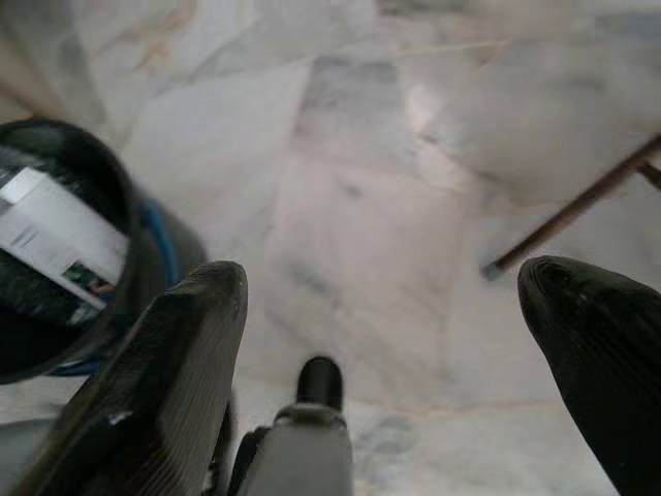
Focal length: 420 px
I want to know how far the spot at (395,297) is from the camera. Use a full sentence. The distance between the lens and the spot at (395,297) is 652 mm.
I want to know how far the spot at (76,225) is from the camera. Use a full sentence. The distance between the lens and the spot at (76,225) is 553 mm.
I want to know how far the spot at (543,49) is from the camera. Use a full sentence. The distance between the lens and the spot at (543,49) is 828 mm.
